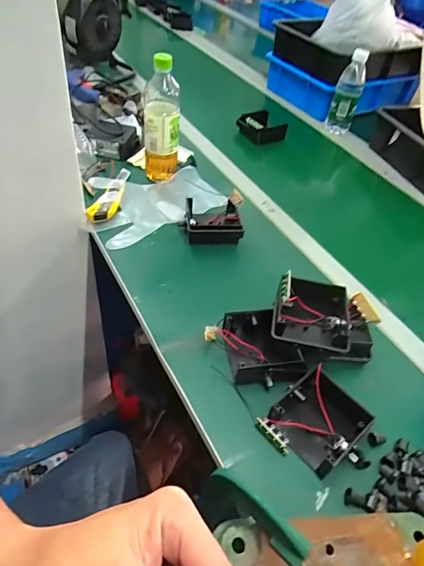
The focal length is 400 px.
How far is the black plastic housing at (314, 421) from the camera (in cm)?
45.2
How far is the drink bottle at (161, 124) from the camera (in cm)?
71.3
